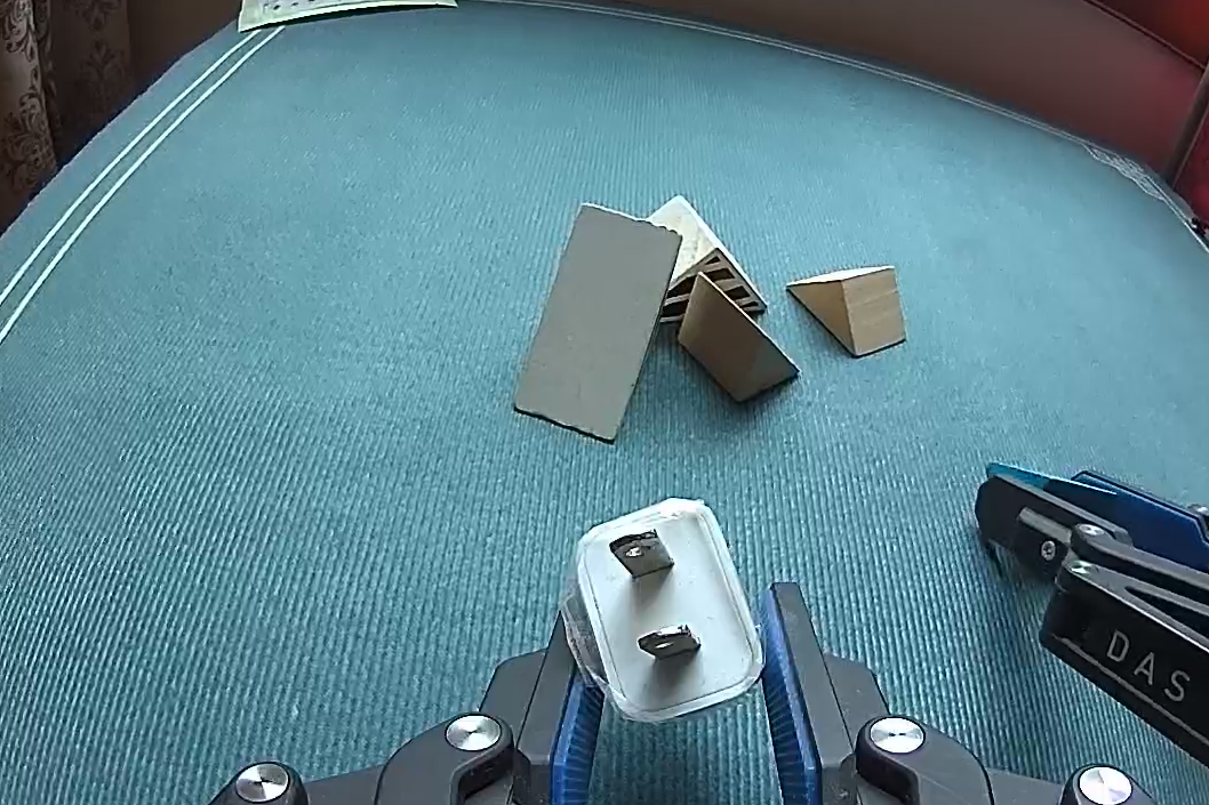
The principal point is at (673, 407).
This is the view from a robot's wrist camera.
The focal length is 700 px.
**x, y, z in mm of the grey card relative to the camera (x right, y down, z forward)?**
(-21, -25, 185)

